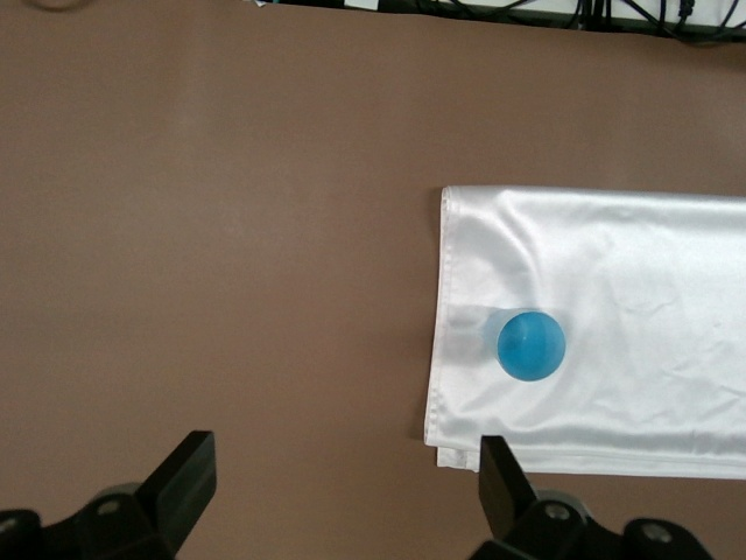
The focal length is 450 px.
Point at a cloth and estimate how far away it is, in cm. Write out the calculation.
Position in the image: (638, 273)
Endpoints: (584, 473), (594, 192)
Apparent span = √((594 − 584)² + (473 − 192)²) = 281 px
Actual span ≈ 34.9 cm
Depth = focal length × actual span / apparent span = 450 × 34.9 / 281 = 55.9 cm
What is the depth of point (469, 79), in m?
0.537
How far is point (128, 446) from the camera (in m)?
0.558
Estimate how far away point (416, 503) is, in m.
0.573
